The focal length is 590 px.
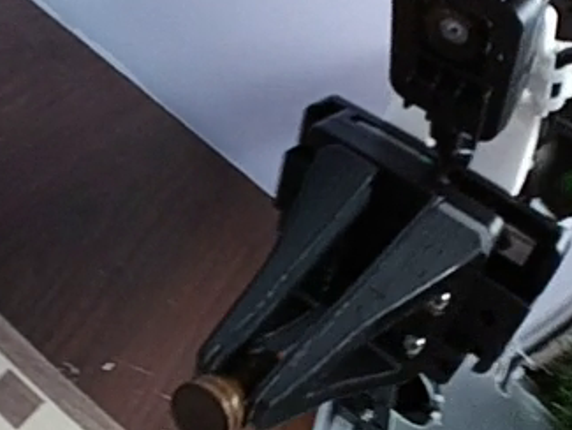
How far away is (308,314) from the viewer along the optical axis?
0.543ft

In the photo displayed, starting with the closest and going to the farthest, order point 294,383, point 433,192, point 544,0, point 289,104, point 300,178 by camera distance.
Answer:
point 544,0 → point 294,383 → point 433,192 → point 300,178 → point 289,104

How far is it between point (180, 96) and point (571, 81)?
0.622m

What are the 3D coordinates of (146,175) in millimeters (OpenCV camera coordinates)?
(-143, -41, 599)

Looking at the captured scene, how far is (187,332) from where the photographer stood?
0.488 metres

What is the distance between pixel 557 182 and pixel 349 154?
5.55 inches

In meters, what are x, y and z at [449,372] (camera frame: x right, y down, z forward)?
(0.058, 0.055, 0.200)

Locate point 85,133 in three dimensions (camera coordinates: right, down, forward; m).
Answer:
(-0.203, -0.083, 0.574)

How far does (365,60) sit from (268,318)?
1.935 feet

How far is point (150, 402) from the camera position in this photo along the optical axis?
0.415 meters

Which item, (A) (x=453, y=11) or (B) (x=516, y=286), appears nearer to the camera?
(A) (x=453, y=11)

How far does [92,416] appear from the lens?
348 millimetres

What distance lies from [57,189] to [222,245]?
182 millimetres

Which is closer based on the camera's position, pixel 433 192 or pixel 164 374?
pixel 433 192

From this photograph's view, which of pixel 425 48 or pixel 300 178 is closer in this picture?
pixel 425 48

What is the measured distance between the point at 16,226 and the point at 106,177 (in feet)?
0.430

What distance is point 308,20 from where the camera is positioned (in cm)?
68.9

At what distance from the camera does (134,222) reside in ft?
1.762

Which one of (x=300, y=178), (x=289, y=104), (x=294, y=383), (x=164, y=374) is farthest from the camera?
(x=289, y=104)

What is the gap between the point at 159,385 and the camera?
43.2 centimetres

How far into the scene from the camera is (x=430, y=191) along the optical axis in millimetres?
177

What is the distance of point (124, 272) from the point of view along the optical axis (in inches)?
19.18

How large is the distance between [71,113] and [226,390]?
20.14 inches
